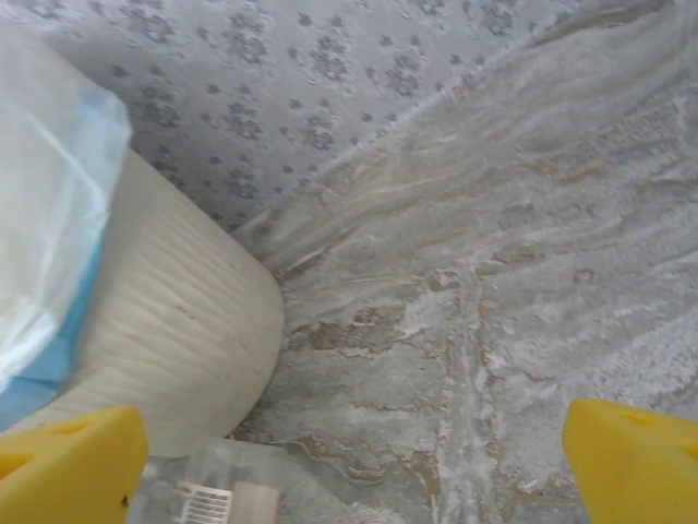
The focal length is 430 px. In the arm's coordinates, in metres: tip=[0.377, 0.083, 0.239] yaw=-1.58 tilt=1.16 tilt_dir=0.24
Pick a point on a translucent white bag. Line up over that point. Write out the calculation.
Translucent white bag: pixel (63, 126)
Where the gripper would land: (549, 519)
Gap right in the image ~ -0.142 m
Gap up in the image ~ 0.162 m
Image right, in the arm's axes = (cos(yaw), sin(yaw)) = (cos(-1.58), sin(-1.58)) = (-0.009, -1.000)
Image up, in the arm's axes = (-sin(yaw), cos(yaw)) = (1.000, -0.009)
Move = gap right * image right + gap up * image up = -0.142 * (-0.009, -1.000) + 0.162 * (1.000, -0.009) = (0.163, 0.141) m
Target = tip + move = (0.377, 0.083) + (0.163, 0.141) = (0.540, 0.224) m
Length of the move = sqrt(0.163**2 + 0.141**2) = 0.216 m
Lined up to begin with (within 0.02 m)? 0.216 >= 0.02, so no
